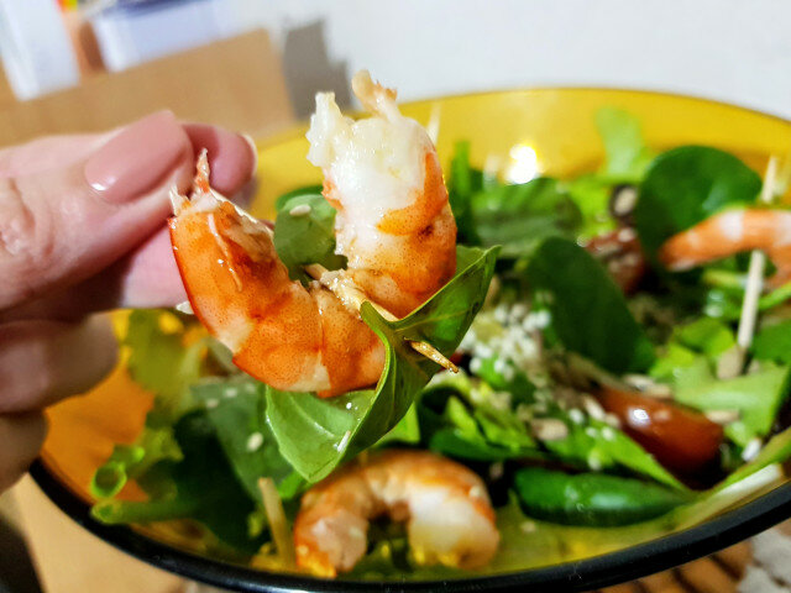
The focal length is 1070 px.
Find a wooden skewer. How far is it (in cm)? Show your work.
Position in the image: (749, 292)
Edges: (732, 376), (776, 158)
Size in the image = √((776 - 732)² + (376 - 158)²) = 222 px
Actual size ≈ 5.1 cm
Depth = focal length × actual size / size in the image = 1070 × 5.1 / 222 = 24.6 cm
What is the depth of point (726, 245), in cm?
25.7
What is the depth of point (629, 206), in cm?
28.9
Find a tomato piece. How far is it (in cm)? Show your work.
Position in the image: (665, 429)
Edges: (598, 393), (716, 456)
Size in the image = √((716 - 598)² + (456 - 393)²) = 134 px
Actual size ≈ 2.8 cm
Depth = focal length × actual size / size in the image = 1070 × 2.8 / 134 = 22.4 cm
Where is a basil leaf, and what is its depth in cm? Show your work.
Position in the image: (398, 383)
Edges: (289, 462), (494, 260)
Size in the image = √((494 - 289)² + (462 - 260)²) = 288 px
Actual size ≈ 4.7 cm
Depth = focal length × actual size / size in the image = 1070 × 4.7 / 288 = 17.5 cm
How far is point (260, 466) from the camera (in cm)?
22.9
